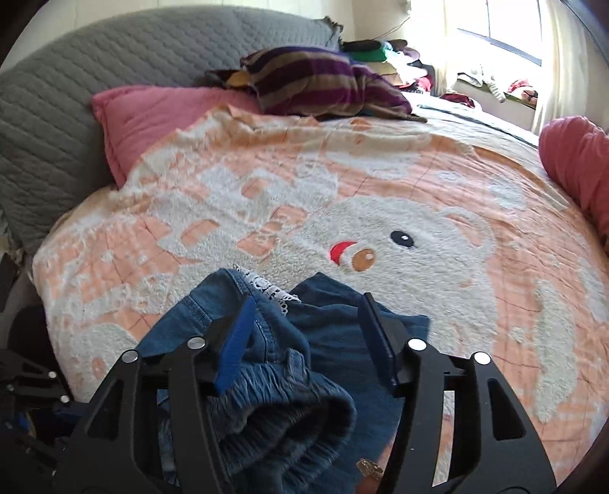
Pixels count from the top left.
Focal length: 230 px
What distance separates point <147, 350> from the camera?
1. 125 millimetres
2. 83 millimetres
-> 1
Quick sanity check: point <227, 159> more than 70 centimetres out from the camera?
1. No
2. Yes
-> 1
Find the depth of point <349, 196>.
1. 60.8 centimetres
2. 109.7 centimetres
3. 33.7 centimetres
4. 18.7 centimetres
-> 3
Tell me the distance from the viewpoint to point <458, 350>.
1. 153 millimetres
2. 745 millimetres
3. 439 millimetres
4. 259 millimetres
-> 1
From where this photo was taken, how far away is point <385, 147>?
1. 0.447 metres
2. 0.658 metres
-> 1
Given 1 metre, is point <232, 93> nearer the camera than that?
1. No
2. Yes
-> 2
